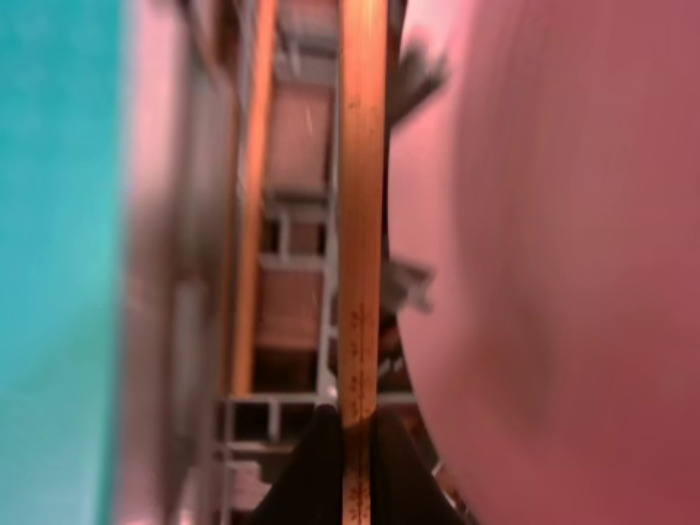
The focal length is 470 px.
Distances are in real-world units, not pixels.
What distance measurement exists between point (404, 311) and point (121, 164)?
11.8 centimetres

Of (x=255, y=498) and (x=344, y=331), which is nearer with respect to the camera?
(x=344, y=331)

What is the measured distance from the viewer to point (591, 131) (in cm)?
18.4

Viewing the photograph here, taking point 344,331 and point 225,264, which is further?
point 225,264

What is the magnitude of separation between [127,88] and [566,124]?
0.167 meters

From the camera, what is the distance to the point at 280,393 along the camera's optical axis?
0.181 m

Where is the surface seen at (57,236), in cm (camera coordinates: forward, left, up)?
(17.6, 10.9, 1.0)

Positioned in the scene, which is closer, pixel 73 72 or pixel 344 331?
pixel 344 331

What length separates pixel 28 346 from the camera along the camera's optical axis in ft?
0.582

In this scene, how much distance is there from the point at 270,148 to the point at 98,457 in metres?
0.136

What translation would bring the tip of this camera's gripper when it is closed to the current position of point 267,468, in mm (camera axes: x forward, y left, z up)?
(87, 32, -45)

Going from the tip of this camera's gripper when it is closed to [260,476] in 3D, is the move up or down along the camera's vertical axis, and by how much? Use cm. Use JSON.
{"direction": "down", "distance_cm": 4.8}

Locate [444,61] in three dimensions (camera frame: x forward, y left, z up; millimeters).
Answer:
(172, -35, 74)

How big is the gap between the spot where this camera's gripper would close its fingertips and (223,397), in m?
0.096

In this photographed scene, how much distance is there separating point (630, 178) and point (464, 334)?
9.0 centimetres

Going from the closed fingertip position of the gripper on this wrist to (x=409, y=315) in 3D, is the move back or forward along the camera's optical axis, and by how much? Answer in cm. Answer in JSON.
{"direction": "forward", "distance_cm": 8.0}

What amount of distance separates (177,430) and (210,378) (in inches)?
0.91

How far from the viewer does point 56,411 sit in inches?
7.09

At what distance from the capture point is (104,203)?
176 mm

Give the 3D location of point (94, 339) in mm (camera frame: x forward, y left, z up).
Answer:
(180, 97, -29)

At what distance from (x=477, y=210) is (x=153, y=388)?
0.139 m

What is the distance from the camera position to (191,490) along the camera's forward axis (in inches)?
6.95

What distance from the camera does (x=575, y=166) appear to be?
0.185 meters

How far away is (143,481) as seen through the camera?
0.176 m

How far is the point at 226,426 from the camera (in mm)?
177
